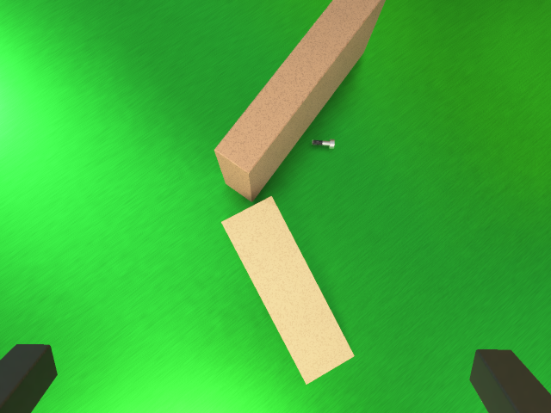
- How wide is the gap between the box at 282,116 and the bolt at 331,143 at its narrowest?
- 11 millimetres
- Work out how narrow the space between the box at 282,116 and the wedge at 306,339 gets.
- 10 millimetres
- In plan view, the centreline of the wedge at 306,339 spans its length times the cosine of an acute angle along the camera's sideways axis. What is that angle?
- 62 degrees
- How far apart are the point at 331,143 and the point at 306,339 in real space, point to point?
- 179 millimetres
